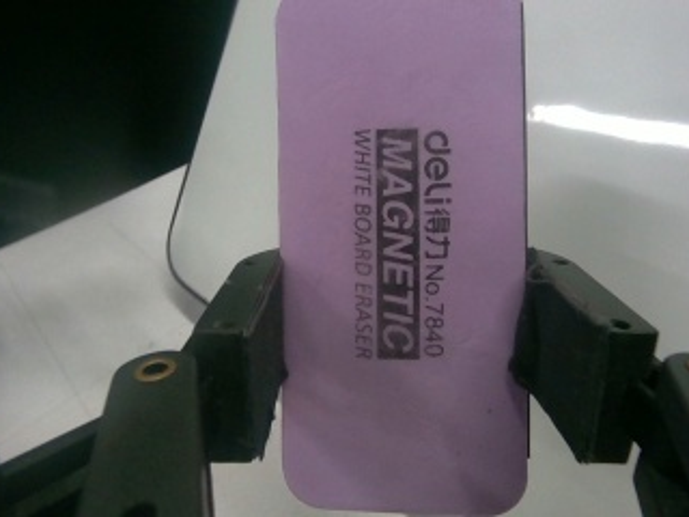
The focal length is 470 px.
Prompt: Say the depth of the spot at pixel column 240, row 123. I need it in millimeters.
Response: ~294 millimeters

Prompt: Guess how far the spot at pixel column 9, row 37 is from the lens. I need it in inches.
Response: ~17 inches

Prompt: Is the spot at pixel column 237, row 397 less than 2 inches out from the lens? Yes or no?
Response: No

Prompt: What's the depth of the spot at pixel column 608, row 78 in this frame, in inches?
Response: ~6 inches

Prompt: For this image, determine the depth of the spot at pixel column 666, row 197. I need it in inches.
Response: ~5 inches

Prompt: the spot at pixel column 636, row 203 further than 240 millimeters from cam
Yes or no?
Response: No

